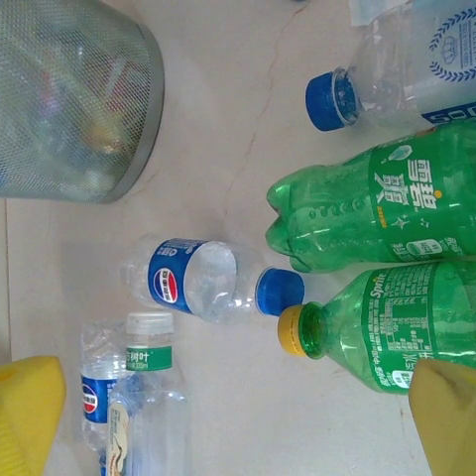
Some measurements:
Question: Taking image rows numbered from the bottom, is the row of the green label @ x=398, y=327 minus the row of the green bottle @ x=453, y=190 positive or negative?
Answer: negative

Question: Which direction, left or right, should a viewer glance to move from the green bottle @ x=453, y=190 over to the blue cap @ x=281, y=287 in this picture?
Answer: left

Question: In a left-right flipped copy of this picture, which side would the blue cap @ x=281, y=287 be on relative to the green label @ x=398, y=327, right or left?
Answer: right

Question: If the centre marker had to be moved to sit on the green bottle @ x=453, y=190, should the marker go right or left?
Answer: right

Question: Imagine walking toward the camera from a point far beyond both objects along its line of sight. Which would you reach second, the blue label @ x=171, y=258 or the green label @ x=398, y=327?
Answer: the green label

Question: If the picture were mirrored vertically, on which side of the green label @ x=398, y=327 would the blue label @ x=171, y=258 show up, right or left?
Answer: left

